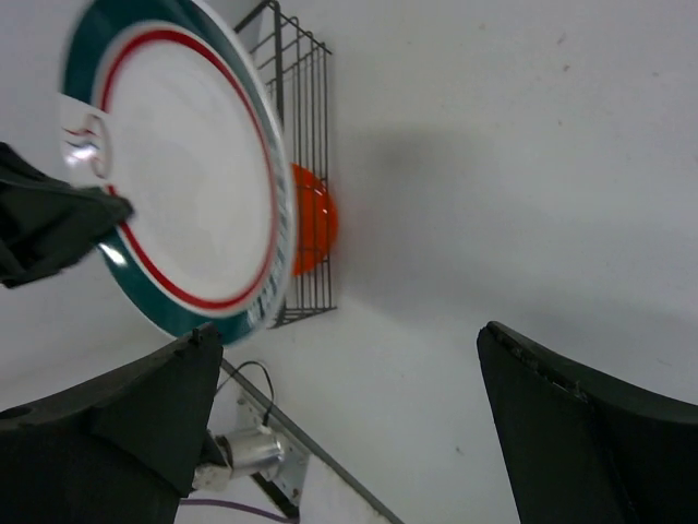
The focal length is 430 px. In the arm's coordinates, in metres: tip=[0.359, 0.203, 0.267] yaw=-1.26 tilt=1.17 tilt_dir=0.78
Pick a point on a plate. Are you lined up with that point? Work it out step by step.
Plate: pixel (170, 128)
Where the gripper would land if it went straight down: (607, 320)
Error right in the picture ≈ -0.119 m
Error up in the picture ≈ 0.108 m
Picture right, in the arm's axes = (cos(yaw), sin(yaw)) = (cos(-1.26), sin(-1.26)) = (0.306, -0.952)
Picture up, in the arm's axes = (-sin(yaw), cos(yaw)) = (0.952, 0.306)
Move = error right × picture right + error up × picture up = -0.119 × (0.306, -0.952) + 0.108 × (0.952, 0.306) = (0.066, 0.146) m
Goal = tip + move = (0.359, 0.203) + (0.066, 0.146) = (0.425, 0.349) m
Length of the move = √(0.066² + 0.146²) = 0.160 m
Lined up (within 0.02 m)? 0.160 ≥ 0.02, so no
